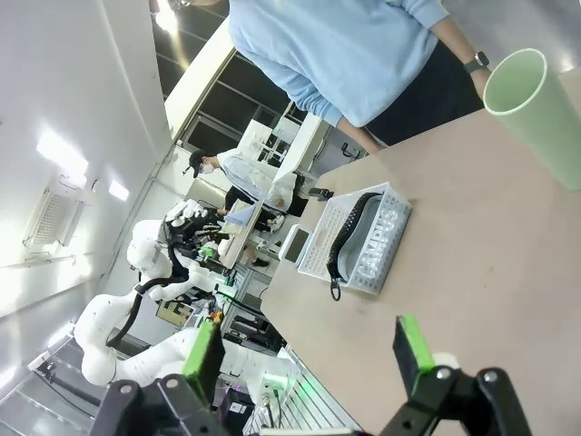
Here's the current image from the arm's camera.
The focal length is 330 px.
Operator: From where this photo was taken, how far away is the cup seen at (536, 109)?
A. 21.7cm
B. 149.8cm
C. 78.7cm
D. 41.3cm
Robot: A.
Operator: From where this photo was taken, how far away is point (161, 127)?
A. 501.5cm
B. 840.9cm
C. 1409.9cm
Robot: A.
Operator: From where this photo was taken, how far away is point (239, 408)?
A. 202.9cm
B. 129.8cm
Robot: A.
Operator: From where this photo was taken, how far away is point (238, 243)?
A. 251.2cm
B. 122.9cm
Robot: A.
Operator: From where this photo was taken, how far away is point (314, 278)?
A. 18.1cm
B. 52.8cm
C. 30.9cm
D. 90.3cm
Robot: D.
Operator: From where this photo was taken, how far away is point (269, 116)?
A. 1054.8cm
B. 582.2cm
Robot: B.
